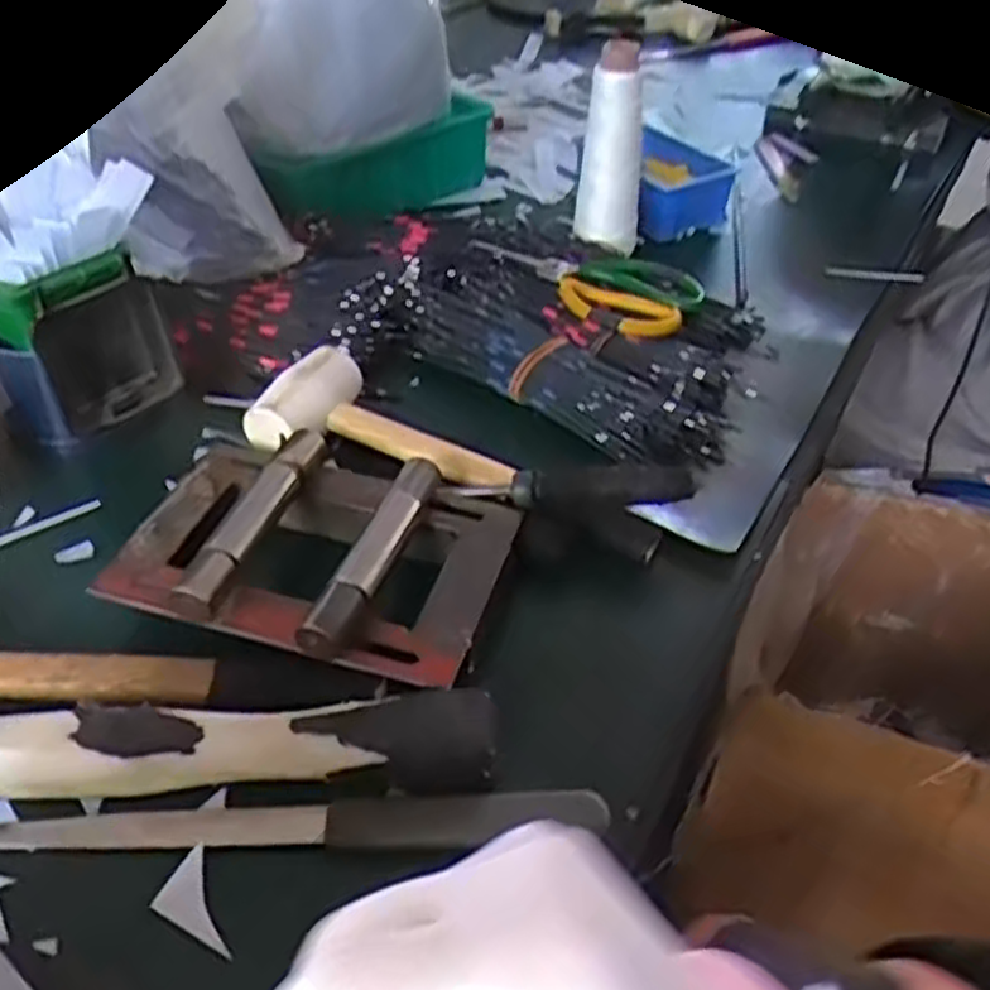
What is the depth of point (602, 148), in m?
0.753
